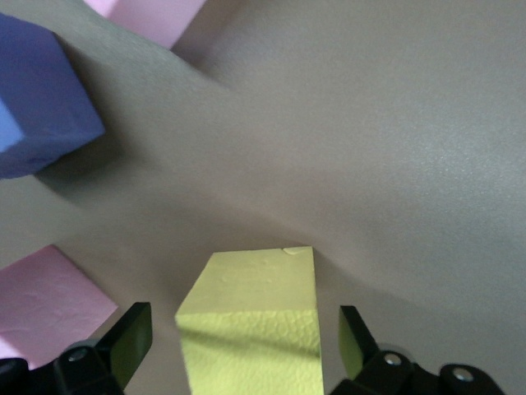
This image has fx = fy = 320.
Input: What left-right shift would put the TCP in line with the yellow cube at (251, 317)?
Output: 0.5 centimeters right
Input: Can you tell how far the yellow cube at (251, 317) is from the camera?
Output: 12.7 centimeters
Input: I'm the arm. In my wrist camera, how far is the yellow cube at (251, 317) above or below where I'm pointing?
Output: 1.9 centimeters up
